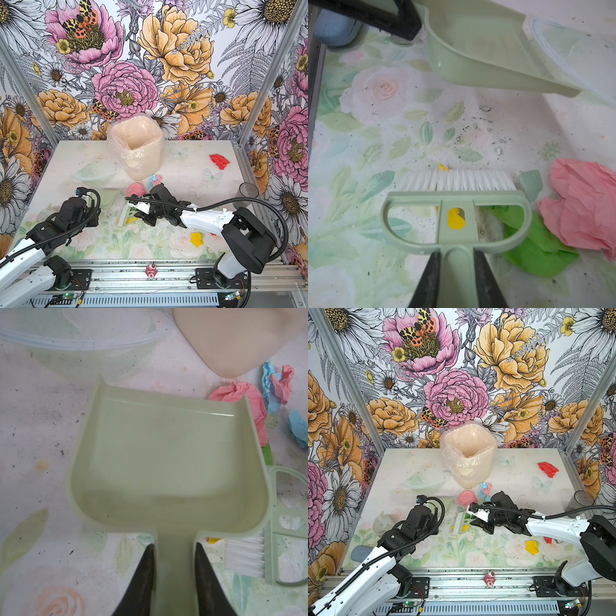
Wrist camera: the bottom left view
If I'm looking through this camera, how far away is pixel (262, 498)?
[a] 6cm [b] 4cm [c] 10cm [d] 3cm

c

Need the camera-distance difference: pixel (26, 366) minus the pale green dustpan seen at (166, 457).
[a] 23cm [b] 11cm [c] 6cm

b

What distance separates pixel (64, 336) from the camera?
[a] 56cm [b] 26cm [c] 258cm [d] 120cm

b

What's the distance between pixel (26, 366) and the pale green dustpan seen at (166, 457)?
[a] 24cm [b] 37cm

a

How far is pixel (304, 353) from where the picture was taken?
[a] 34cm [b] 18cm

a

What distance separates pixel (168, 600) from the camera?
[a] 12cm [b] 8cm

b

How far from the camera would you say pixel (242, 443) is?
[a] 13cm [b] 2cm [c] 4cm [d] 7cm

a

